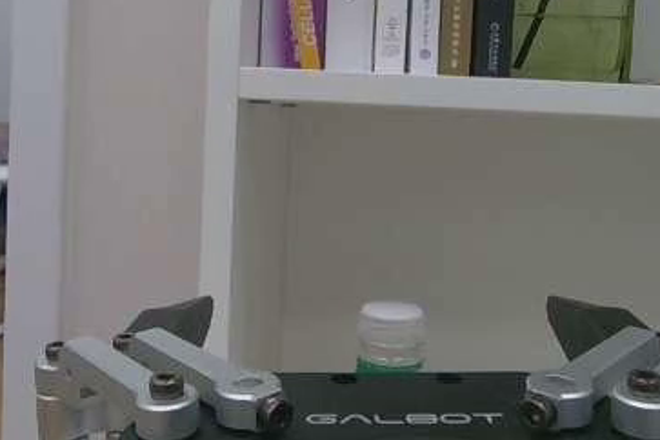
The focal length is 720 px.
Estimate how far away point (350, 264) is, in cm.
64.4
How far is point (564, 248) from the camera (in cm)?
63.5
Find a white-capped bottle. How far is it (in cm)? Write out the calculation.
Position in the image: (391, 337)
Opposite edges: (359, 337), (426, 337)
Span in the image = 426 - 359 = 67 px
True span ≈ 4.1 cm
Depth = focal length * true span / span in the image = 720 * 4.1 / 67 = 44.1 cm
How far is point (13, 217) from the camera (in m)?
0.659
